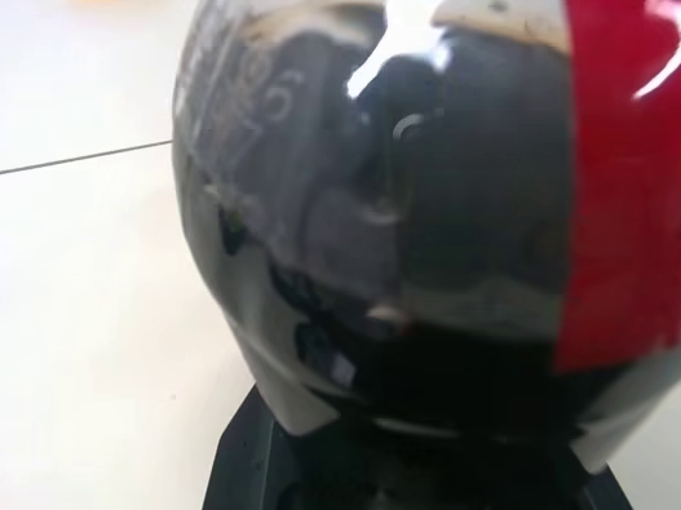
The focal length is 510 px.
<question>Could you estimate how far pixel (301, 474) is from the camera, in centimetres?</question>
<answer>6.5 centimetres.</answer>
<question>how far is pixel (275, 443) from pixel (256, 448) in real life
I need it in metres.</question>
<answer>0.003 metres.</answer>
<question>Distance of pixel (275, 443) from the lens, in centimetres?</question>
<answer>6.5 centimetres.</answer>
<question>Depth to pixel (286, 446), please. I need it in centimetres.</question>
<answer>6.5 centimetres.</answer>
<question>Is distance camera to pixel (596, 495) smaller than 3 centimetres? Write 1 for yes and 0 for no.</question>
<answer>0</answer>
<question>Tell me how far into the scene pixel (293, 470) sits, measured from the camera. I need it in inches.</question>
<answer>2.5 inches.</answer>
